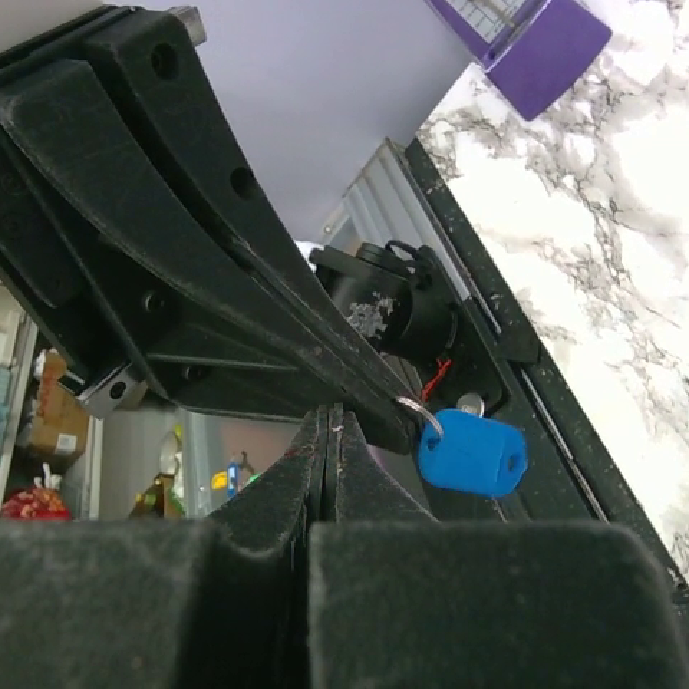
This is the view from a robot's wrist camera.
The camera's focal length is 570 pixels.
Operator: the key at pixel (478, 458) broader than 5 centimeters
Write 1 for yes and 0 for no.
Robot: 0
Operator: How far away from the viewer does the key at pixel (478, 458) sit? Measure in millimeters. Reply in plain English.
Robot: The distance between the lens and the key at pixel (478, 458) is 148 millimeters.
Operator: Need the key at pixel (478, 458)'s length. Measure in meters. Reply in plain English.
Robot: The overall length of the key at pixel (478, 458) works out to 0.030 meters.
